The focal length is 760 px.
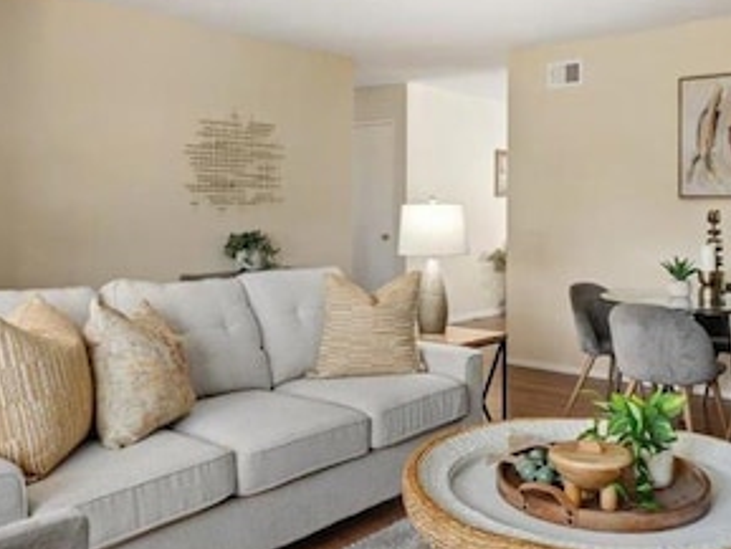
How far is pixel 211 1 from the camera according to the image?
4395 millimetres

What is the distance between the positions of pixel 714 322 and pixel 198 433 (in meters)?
2.61

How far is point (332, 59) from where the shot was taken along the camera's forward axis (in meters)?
5.82

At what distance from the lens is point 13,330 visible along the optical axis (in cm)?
220

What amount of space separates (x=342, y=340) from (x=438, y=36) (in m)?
2.79

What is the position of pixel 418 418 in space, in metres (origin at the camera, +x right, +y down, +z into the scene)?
(0.21, 0.54, 2.95)

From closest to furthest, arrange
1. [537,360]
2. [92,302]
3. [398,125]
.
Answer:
1. [92,302]
2. [537,360]
3. [398,125]

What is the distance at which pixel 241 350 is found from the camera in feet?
9.86

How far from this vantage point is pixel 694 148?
458 cm

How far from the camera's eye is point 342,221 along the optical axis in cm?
593

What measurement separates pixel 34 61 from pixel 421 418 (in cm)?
298

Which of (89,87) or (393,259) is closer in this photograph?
(89,87)

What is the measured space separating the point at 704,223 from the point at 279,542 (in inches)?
132

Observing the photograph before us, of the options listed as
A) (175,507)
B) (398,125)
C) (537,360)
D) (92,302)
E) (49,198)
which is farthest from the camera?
(398,125)

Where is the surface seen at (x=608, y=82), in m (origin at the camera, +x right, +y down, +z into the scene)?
(1.66, -1.31, 4.98)

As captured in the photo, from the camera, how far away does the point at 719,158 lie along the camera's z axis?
4.48 m

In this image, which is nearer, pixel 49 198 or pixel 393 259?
pixel 49 198

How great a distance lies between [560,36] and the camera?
499 centimetres

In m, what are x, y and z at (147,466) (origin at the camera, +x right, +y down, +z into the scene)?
(-0.59, 0.52, 2.22)

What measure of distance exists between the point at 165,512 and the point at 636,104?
3954 mm

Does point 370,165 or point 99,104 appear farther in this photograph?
point 370,165

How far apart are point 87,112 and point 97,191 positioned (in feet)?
1.50

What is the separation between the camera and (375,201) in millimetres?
7599
